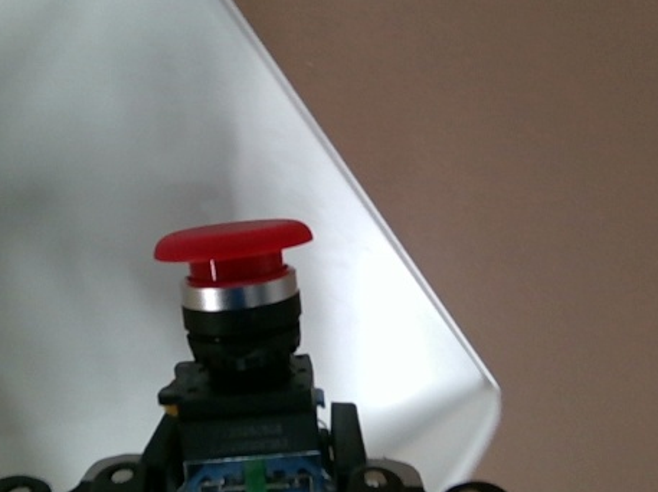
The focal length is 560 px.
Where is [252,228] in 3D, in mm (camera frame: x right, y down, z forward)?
(-20, -5, 143)

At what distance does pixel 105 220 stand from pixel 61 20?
0.271 feet

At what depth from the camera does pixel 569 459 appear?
40.0 centimetres

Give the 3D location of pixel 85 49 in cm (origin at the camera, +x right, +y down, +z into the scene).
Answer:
(-9.8, -8.0, 21.8)

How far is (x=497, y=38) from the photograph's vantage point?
1.223 feet

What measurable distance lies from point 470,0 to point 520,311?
21.2 centimetres

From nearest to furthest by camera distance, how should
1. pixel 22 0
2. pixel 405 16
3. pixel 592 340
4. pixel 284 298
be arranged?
1. pixel 284 298
2. pixel 22 0
3. pixel 405 16
4. pixel 592 340

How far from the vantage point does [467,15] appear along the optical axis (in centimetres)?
37.0

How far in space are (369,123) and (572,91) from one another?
0.457 ft

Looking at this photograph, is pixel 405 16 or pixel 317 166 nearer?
pixel 317 166

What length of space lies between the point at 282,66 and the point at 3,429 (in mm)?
261

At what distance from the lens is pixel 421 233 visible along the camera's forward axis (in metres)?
0.379

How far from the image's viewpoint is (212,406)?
0.132 meters

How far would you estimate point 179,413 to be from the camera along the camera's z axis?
13.2 centimetres

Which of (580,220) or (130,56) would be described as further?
(580,220)

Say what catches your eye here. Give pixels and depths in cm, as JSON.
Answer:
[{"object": "white drawer floor", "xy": [13, 173], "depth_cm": 21.9}, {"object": "red cap", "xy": [235, 243], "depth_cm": 13.5}]

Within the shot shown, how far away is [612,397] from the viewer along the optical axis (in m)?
0.398

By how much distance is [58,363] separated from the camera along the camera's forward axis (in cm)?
22.7
